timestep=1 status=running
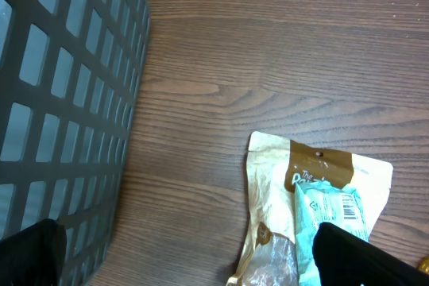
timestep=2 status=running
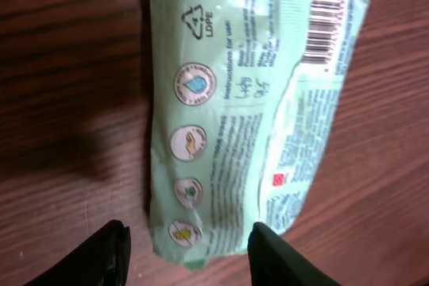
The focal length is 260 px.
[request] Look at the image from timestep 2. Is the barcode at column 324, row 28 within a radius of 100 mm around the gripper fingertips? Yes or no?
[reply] Yes
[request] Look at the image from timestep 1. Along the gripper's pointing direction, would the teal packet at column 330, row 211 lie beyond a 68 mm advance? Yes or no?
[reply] Yes
